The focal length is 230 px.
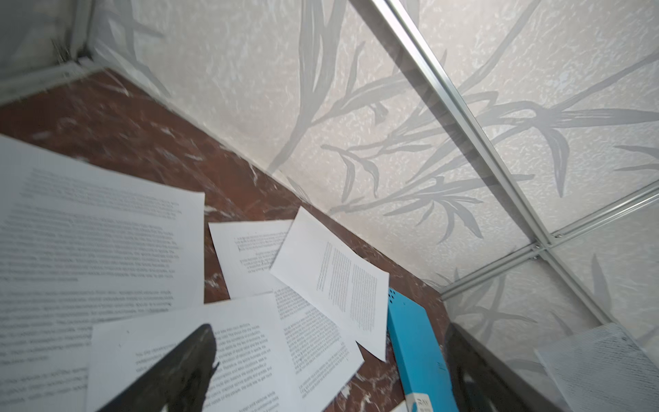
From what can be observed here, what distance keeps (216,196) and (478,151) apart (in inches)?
22.20

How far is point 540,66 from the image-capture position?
46.5cm

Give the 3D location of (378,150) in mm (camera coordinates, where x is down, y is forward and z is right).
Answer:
(-125, 569, 122)

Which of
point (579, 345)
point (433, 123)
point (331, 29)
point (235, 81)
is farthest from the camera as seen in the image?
point (579, 345)

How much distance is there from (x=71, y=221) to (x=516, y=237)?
1.038 m

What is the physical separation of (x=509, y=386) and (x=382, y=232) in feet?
2.240

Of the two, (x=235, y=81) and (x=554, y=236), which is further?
(x=554, y=236)

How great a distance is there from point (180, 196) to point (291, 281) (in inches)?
8.74

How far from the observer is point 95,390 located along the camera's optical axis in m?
0.199

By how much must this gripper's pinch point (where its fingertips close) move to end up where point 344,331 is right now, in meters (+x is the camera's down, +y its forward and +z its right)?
(0.174, 0.347, 0.031)

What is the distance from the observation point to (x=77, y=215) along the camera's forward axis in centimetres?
25.7

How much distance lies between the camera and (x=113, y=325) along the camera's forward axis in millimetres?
227

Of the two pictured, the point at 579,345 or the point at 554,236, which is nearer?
the point at 579,345

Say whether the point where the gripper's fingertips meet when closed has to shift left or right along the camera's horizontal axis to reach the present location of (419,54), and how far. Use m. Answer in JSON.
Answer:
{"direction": "right", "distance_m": 0.165}

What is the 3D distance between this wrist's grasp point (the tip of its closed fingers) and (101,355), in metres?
0.251

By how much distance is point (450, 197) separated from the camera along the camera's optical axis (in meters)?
0.664

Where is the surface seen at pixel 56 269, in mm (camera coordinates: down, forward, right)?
(58, 223, -262)

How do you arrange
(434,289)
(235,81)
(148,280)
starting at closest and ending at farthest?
(148,280) → (235,81) → (434,289)

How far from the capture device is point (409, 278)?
0.779 metres

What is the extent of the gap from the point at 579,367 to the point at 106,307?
0.980 metres

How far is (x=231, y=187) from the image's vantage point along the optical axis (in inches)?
17.53

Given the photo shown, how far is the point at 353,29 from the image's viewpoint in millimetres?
421

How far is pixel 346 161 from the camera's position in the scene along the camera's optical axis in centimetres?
58.4

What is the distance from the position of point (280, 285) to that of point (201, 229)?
0.497 feet

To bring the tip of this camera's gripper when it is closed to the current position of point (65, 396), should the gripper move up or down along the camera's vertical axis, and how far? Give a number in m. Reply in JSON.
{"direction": "down", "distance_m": 0.094}

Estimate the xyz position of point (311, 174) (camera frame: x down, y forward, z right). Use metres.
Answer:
(-0.073, 0.601, -0.045)
